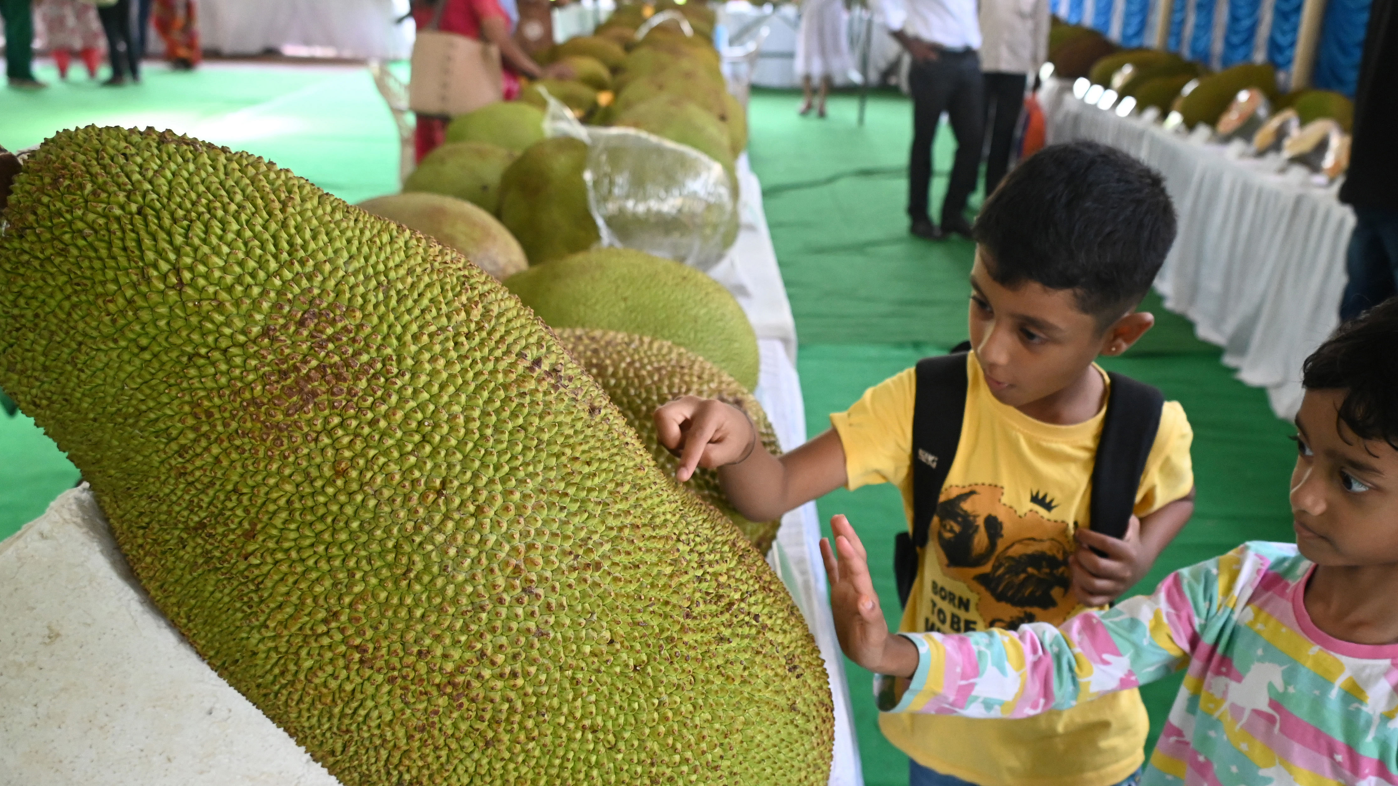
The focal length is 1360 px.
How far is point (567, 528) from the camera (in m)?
1.086
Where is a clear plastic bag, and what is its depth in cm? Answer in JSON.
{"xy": [654, 192], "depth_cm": 222.2}
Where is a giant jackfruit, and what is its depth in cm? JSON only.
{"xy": [412, 527], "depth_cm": 105.1}
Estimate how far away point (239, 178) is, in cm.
105.7
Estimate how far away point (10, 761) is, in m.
1.148
